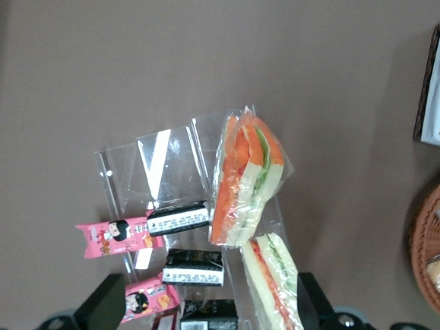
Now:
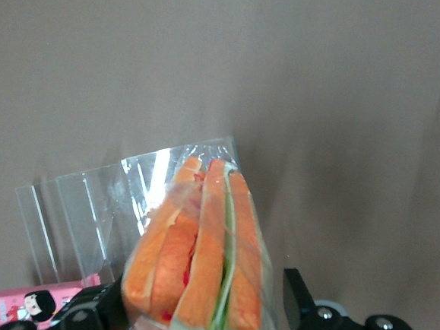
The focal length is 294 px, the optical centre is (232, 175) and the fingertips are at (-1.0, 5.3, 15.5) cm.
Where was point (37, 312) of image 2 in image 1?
[117, 234]
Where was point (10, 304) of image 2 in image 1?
[99, 229]
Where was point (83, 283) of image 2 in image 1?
[149, 212]
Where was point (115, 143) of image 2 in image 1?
[160, 120]
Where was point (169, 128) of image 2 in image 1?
[199, 108]
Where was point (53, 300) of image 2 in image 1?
[128, 226]
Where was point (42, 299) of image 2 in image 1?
[120, 226]
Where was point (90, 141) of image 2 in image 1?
[142, 119]
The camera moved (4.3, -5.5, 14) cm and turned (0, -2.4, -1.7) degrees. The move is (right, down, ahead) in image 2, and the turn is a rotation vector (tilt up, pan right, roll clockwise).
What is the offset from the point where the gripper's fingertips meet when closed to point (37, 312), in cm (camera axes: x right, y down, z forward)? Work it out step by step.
Match in image 1: (117, 234)
Lens distortion: small
Without the rotation = (117, 234) rotated by (0, 2.4, 1.7) degrees = (129, 230)
Shift in x = 129 - 37 = 92 px
Pixels from centre = 129 - 232 = -103 px
Depth = (focal length * move right - pixels from centre * move ahead) / shift = (294 * 4.3 - (-103) * 14) / 92 = (1264.2 - (-1442)) / 92 = 2706.2 / 92 = 29.4 cm
Right of the camera: about -19.8 cm
Down from the camera: about 13.8 cm
Offset = (right, down, depth) - fingertips = (-19.8, 13.8, 29.4) - (-1.0, 5.3, 15.5) = (-18.8, 8.5, 13.9) cm
Between the fingers? no
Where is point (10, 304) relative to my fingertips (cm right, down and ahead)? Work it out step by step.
Match in image 1: (99, 229)
Lens distortion: small
Without the rotation = (99, 229) rotated by (0, 2.4, 1.7) degrees = (112, 224)
Shift in x = 112 - 10 = 102 px
Pixels from centre = 112 - 232 = -120 px
Depth = (focal length * move right - pixels from centre * move ahead) / shift = (294 * 4.3 - (-120) * 14) / 102 = (1264.2 - (-1680)) / 102 = 2944.2 / 102 = 28.9 cm
Right of the camera: about -22.1 cm
Down from the camera: about 12.8 cm
Offset = (right, down, depth) - fingertips = (-22.1, 12.8, 28.9) - (-1.0, 5.3, 15.5) = (-21.1, 7.5, 13.4) cm
Between the fingers? no
